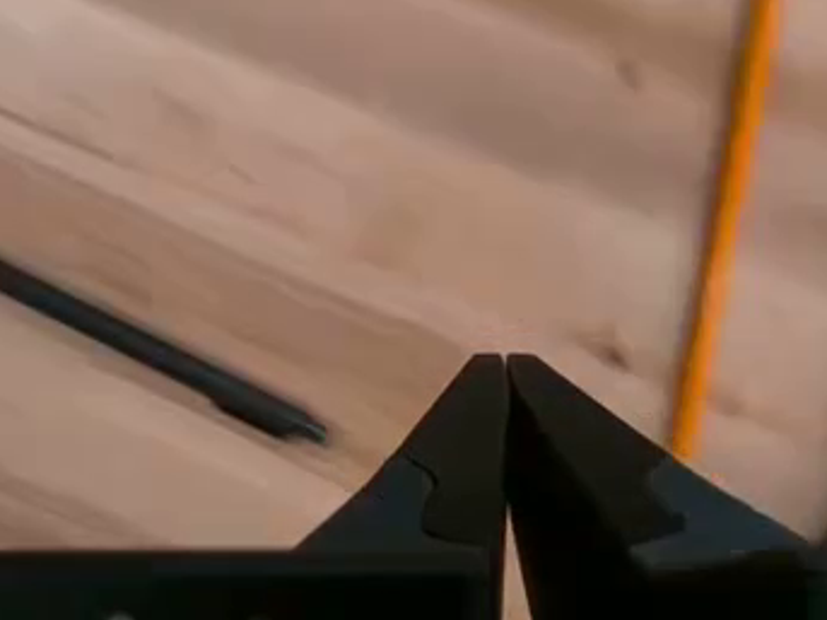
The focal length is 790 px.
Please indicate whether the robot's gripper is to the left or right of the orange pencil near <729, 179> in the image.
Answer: left
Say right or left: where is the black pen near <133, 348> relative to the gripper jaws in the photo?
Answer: left
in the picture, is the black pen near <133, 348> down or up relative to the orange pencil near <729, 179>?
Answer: down
